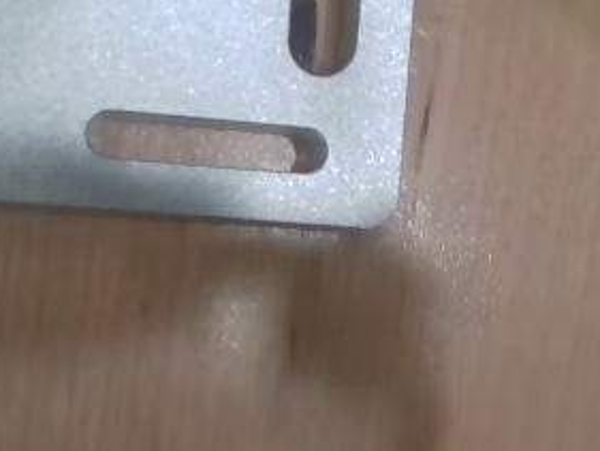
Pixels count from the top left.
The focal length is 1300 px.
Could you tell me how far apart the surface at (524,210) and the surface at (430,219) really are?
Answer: About 1.4 centimeters.
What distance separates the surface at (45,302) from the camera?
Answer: About 16.6 centimeters.
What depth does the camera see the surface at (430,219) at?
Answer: About 18.1 centimeters.
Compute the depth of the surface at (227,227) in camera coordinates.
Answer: About 17.4 centimeters.
